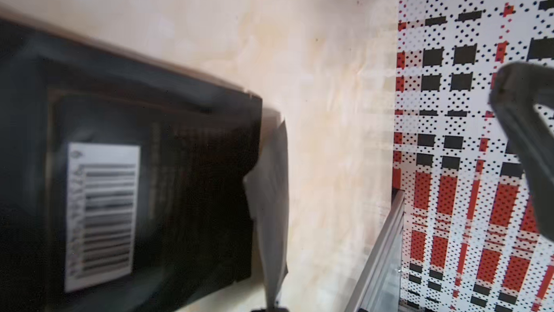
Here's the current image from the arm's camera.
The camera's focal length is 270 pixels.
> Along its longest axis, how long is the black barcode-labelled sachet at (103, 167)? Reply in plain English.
About 3.6 centimeters, I think.
